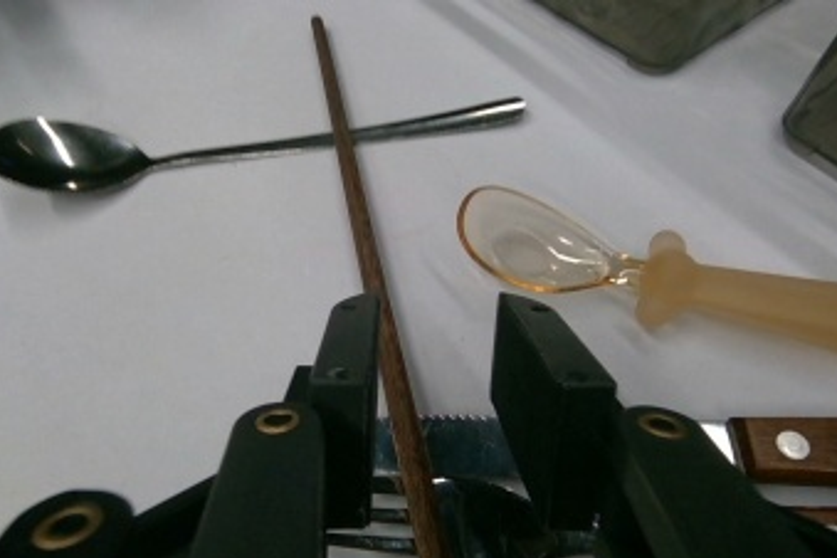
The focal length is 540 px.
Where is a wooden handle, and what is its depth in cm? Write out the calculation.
Position in the image: (813, 450)
Opposite edges: (817, 418), (817, 485)
Size in pixels = 485 - 418 = 67 px
Actual size ≈ 1.4 cm
Distance = focal length * actual size / size in pixels = 540 * 1.4 / 67 = 11.3 cm
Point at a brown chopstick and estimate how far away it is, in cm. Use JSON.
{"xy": [349, 161], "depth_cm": 17.8}
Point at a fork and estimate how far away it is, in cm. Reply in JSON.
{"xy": [477, 532], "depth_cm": 11.6}
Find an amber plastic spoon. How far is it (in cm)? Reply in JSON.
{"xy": [554, 248], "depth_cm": 15.1}
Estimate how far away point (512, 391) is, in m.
0.088
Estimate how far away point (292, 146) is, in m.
0.188
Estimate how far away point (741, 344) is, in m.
0.131
